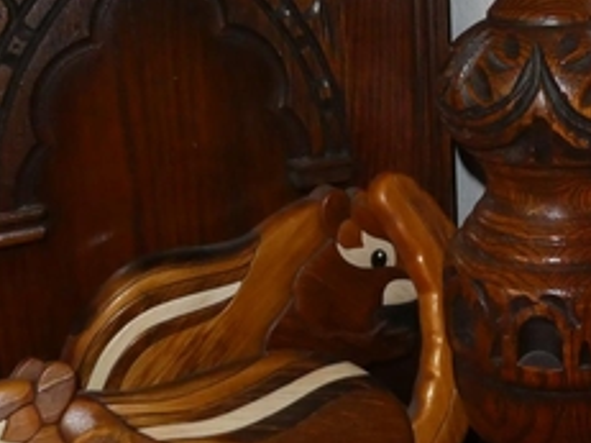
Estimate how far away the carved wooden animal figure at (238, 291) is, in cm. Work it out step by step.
Opposite edges: (87, 318), (407, 282)
True size ~ 21.8 cm
Apparent size = sqrt((407 - 87)**2 + (318 - 282)**2) = 322 px
Focal length ~ 990 px
Depth = focal length * true size / apparent size = 990 * 21.8 / 322 = 67.0 cm
